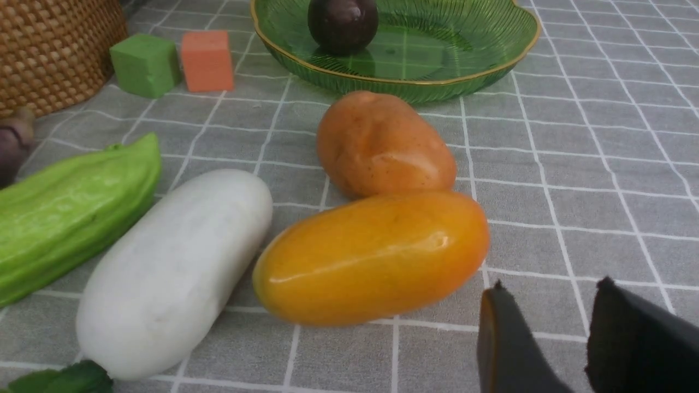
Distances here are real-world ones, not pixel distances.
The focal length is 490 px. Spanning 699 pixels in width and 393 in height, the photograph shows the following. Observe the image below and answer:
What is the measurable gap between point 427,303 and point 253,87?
10.25 inches

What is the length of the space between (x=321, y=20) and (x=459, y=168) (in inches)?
7.30

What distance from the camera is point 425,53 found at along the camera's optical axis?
464 millimetres

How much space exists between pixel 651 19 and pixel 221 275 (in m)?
0.542

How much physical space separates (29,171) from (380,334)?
0.254m

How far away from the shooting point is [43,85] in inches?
14.07

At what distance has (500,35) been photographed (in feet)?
1.542

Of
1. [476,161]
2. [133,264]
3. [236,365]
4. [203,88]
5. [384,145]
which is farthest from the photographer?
[203,88]

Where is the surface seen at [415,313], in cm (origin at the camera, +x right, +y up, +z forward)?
(2.9, -5.6, 25.7)

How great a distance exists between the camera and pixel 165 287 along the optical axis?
0.677ft

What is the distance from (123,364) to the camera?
7.93 inches

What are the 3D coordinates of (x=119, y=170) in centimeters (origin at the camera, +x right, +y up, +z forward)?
(-12.5, 1.8, 25.9)

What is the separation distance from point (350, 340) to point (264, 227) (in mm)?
74

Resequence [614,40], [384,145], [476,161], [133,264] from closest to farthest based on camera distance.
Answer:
[133,264] → [384,145] → [476,161] → [614,40]

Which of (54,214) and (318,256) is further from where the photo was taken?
(54,214)

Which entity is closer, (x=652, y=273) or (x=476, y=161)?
(x=652, y=273)

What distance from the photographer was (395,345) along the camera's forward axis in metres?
0.243

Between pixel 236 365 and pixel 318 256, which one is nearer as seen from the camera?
pixel 318 256

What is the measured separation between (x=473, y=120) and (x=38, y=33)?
1.036 feet

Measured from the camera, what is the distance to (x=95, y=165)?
257 millimetres

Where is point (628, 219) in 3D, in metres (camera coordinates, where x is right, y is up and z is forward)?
(0.169, -0.009, 0.313)

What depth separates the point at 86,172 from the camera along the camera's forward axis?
253mm

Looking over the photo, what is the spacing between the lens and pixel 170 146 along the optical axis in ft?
1.151
